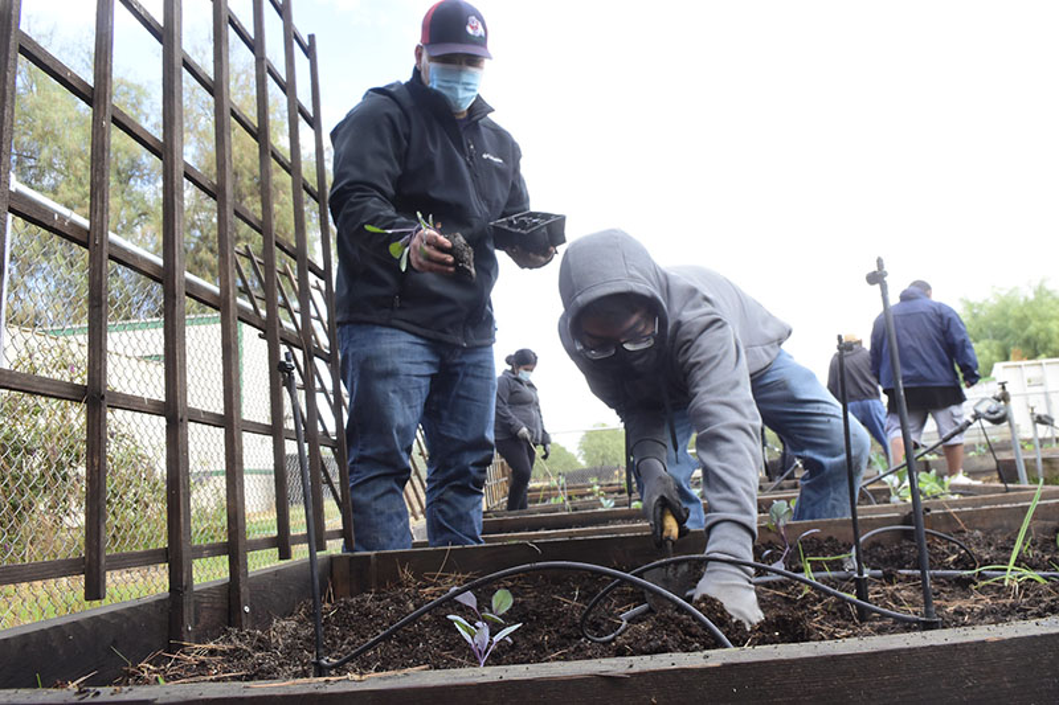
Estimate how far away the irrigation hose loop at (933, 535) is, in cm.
176.8
